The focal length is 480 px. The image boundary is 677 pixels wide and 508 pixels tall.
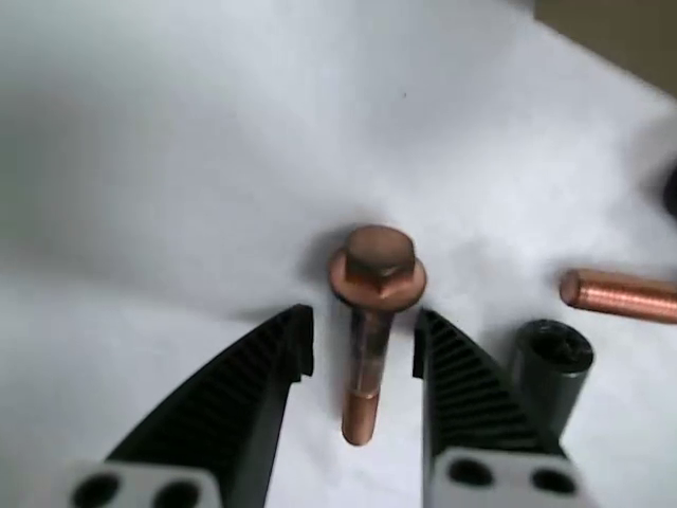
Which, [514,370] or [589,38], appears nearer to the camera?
[589,38]

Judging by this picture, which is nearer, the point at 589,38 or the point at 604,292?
the point at 589,38

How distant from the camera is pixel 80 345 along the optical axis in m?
0.127

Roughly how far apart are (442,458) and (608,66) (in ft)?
0.248

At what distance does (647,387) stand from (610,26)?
105mm

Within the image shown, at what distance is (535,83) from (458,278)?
46 mm

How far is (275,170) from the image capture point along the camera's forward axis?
98 mm

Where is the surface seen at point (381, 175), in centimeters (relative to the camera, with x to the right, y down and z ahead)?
(0.9, -1.6, 9.9)

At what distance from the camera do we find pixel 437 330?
0.117 m

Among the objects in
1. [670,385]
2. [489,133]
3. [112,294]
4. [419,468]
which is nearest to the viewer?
[489,133]

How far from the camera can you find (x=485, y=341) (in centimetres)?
12.7

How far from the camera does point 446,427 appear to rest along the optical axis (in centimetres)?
8.8

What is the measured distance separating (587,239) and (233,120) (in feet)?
0.268

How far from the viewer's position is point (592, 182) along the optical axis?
3.96 inches

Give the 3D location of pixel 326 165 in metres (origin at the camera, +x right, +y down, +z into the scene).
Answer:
(-0.002, -0.018, 0.098)

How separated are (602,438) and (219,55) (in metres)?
0.157

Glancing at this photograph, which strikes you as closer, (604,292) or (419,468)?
(604,292)

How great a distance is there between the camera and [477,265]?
0.112 metres

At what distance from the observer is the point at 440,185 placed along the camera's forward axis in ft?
0.330

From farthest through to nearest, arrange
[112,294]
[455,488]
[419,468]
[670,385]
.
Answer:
[419,468] > [670,385] > [112,294] > [455,488]

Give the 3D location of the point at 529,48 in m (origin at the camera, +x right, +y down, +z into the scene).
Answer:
(0.034, -0.037, 0.085)

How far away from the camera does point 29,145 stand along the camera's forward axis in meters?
0.095

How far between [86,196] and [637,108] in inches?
4.40
